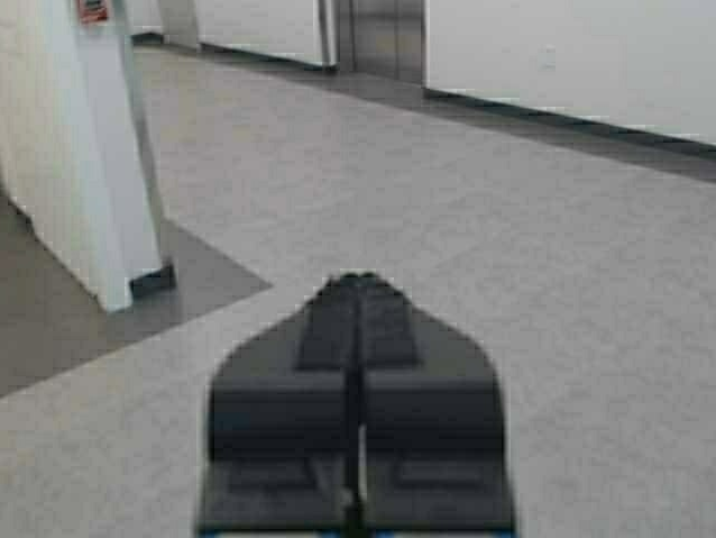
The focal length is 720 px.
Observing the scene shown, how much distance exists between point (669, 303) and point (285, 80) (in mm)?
4455

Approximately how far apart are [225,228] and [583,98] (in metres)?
2.305

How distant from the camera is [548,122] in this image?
440.8cm

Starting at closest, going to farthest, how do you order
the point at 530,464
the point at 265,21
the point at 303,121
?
the point at 530,464
the point at 303,121
the point at 265,21

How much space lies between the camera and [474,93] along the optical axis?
4846 mm

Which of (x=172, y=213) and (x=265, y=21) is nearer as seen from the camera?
(x=172, y=213)

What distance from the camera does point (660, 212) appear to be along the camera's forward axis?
3.031 m

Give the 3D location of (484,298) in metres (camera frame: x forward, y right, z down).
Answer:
(2.467, 0.433, 0.101)

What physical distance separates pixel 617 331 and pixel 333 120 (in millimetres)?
2979

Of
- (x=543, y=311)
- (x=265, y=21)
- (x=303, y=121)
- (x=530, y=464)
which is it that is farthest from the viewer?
(x=265, y=21)

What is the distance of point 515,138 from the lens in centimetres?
415.4

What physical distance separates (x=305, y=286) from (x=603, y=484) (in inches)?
51.83

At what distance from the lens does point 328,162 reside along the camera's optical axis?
13.080 feet

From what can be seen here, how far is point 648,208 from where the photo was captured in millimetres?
3082

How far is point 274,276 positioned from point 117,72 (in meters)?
0.905

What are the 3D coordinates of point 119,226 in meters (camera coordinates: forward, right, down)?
(2.540, -0.833, -0.150)

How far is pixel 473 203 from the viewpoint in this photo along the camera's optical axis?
327.1 centimetres

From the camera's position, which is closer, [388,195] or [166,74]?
[388,195]

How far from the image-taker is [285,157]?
13.493 feet

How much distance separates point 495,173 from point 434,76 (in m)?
1.719

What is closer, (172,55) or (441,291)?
(441,291)

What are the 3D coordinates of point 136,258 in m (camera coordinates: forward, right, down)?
(2.616, -0.797, -0.037)

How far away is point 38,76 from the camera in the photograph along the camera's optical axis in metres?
2.339
